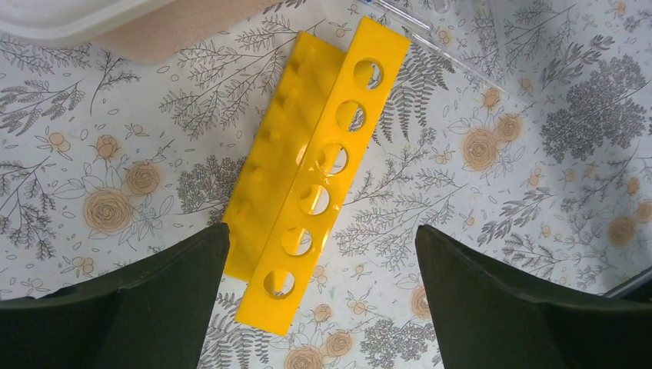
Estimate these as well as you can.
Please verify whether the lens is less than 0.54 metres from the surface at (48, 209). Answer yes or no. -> yes
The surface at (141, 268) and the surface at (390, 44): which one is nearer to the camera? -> the surface at (141, 268)
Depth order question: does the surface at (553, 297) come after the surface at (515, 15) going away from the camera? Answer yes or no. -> no
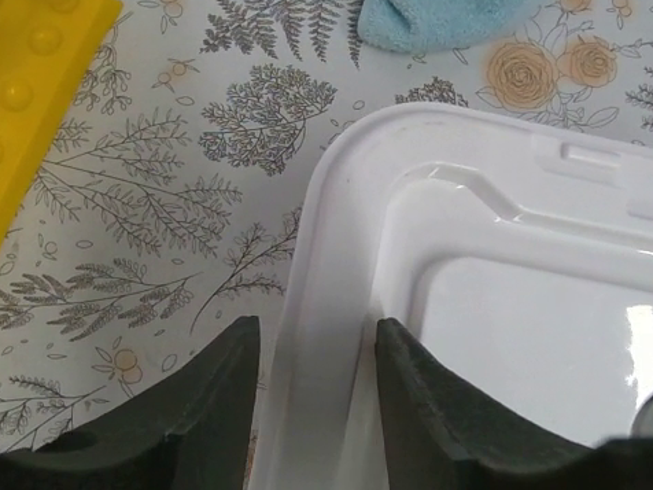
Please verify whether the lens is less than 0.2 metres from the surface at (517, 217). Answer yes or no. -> yes
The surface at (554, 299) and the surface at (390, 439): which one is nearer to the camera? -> the surface at (390, 439)
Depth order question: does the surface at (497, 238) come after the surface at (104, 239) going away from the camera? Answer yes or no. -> no
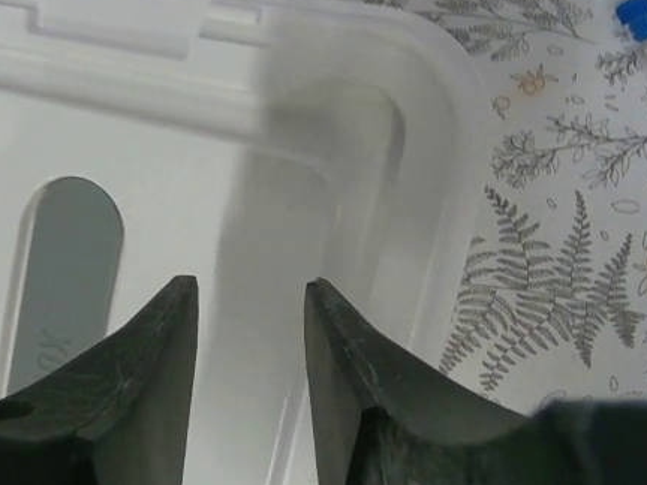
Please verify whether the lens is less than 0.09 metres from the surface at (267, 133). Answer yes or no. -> no
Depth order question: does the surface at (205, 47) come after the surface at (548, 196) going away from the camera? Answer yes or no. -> no
